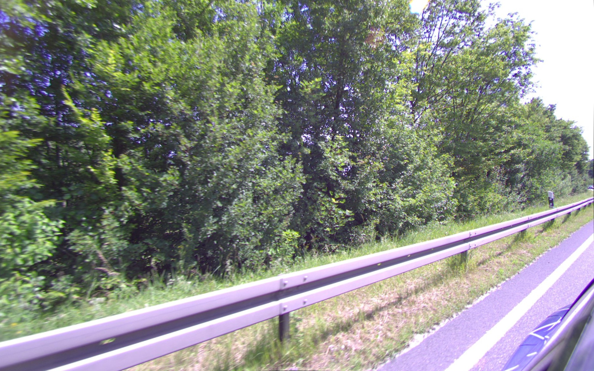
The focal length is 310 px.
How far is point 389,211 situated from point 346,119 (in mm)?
2739

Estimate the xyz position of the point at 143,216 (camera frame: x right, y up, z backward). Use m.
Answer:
(-2.56, -0.56, -5.24)

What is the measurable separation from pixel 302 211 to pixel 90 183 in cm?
430

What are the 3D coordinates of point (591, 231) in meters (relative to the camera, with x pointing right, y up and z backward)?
(9.67, -1.55, -9.97)

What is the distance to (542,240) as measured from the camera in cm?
809

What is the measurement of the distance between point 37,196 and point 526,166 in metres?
25.0

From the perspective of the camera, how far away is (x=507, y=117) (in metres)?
20.1

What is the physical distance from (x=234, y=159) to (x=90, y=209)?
2473mm

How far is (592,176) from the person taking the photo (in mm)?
49727

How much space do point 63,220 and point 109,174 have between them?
988mm

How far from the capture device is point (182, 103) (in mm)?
5383

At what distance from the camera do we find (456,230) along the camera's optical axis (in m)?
8.77

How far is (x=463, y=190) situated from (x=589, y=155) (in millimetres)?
46740

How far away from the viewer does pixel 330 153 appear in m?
7.03

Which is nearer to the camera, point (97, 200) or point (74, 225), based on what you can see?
point (74, 225)

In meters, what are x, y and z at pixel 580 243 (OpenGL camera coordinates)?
(7.39, -1.52, -7.88)

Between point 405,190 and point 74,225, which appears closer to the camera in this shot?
point 74,225

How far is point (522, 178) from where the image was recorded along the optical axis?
19612mm

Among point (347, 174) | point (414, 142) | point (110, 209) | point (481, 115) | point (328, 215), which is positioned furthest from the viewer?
point (481, 115)

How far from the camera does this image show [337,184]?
818 centimetres

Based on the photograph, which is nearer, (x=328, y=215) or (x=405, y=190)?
(x=328, y=215)

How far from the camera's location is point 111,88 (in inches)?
179

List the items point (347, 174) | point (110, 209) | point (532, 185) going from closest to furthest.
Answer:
point (110, 209) → point (347, 174) → point (532, 185)
